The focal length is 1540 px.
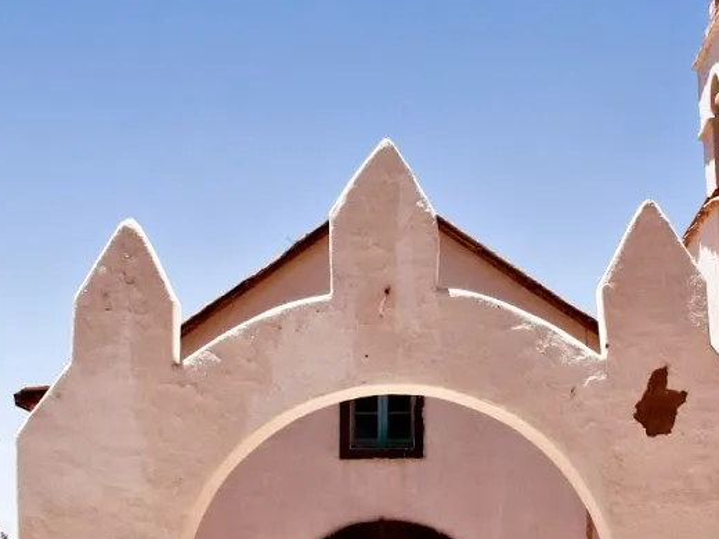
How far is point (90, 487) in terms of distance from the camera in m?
8.78

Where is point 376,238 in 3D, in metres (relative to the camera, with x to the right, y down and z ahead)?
(0.10, -0.18, 8.93)

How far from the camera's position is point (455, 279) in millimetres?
16588

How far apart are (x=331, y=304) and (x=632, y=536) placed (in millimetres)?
2135

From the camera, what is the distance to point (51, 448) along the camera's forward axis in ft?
28.9

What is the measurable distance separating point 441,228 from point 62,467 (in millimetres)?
8419

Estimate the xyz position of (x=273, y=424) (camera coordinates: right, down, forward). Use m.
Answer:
(-0.48, 0.87, 8.75)

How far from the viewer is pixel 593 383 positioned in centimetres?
875

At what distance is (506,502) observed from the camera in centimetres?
1648

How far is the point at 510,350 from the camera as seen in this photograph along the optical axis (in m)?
8.76

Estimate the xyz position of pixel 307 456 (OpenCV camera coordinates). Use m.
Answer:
(-0.55, 1.99, 16.54)

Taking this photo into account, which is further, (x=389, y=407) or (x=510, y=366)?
(x=389, y=407)

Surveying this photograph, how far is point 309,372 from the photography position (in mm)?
8791

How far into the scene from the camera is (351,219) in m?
8.95

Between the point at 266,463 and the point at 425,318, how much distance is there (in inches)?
314

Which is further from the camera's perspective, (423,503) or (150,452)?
(423,503)

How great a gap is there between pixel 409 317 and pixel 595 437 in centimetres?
125

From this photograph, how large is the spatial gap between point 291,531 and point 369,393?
26.4 feet

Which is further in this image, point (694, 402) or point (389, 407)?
point (389, 407)

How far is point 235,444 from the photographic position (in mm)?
8796

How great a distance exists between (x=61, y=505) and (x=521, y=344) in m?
2.75
